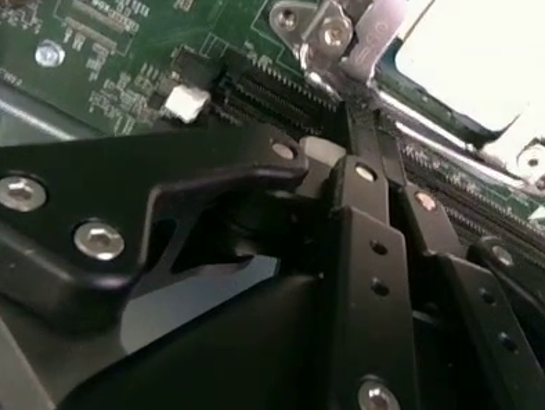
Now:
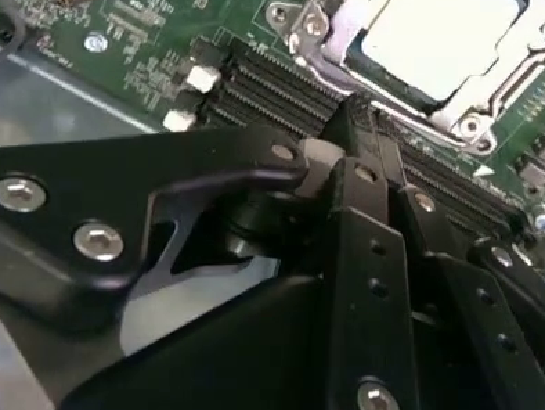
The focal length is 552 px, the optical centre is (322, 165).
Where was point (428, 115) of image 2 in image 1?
[477, 148]
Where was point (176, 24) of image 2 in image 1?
[153, 30]
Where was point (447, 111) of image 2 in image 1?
[502, 143]
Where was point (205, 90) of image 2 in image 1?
[188, 118]
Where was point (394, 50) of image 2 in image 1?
[437, 64]
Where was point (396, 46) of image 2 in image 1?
[439, 59]
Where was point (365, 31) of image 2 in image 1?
[401, 40]
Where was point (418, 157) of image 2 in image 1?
[460, 197]
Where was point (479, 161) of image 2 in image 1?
[537, 202]
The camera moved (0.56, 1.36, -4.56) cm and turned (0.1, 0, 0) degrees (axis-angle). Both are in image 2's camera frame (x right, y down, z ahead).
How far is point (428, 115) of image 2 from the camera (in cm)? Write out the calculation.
In image 1: (477, 148)
Lens distortion: small
Corrected for the turn = (477, 148) rotated by (-0.1, 0, 0) degrees = (477, 149)
Shift in x = 477 − 428 = 49 px
Pixels from centre = 477 − 322 = 155 px
Depth = (focal length × move right − pixels from centre × move ahead) ÷ shift = (552 × 0.56 − 155 × (-4.56)) ÷ 49 = (309.12 − (-706.8)) ÷ 49 = 1015.92 ÷ 49 = 20.7 cm
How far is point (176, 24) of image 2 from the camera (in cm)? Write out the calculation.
In image 1: (153, 30)
Lens distortion: small
Corrected for the turn = (153, 30) rotated by (-0.1, 0, 0) degrees = (153, 31)
Shift in x = 153 − 176 = -23 px
Pixels from centre = 153 − 322 = -169 px
Depth = (focal length × move right − pixels from centre × move ahead) ÷ shift = (552 × 0.56 − (-169) × (-4.56)) ÷ (-23) = (309.12 − 770.64) ÷ (-23) = -461.52 ÷ (-23) = 20.1 cm
